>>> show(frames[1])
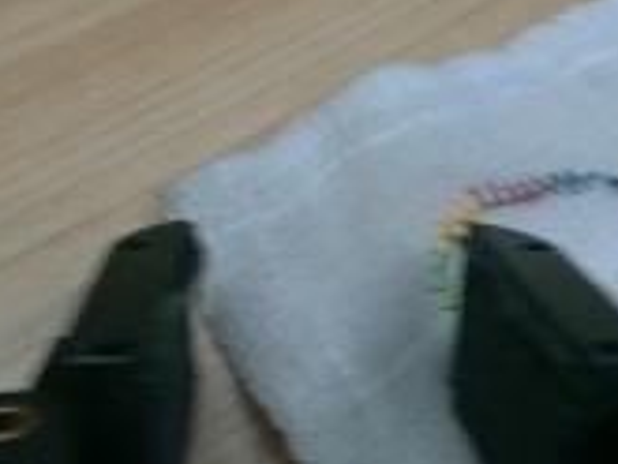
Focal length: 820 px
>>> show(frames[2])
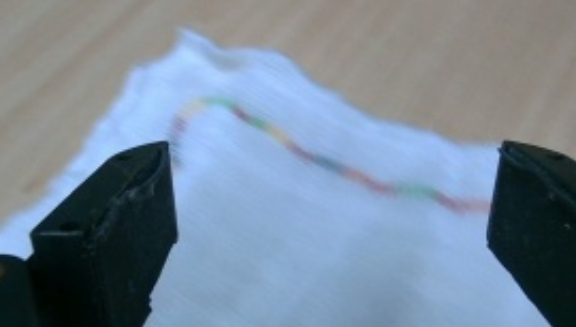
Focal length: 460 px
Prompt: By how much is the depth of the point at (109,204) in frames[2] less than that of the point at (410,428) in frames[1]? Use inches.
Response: 0.8

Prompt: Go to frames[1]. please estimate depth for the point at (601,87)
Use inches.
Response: 5.7

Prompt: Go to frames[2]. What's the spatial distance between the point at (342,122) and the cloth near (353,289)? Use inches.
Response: 2.9

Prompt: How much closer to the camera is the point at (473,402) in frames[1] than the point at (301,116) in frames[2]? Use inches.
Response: 4.4

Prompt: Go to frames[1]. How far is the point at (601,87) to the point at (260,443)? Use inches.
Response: 3.4

